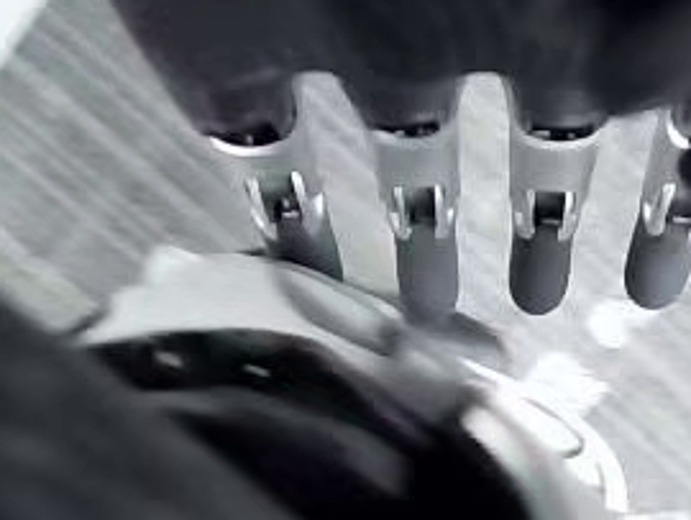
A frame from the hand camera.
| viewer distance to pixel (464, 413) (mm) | 107 |
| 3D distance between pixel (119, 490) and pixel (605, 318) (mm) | 568 |
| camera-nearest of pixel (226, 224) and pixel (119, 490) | pixel (119, 490) |
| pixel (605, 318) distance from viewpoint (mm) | 592 |
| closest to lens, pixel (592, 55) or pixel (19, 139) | pixel (592, 55) |
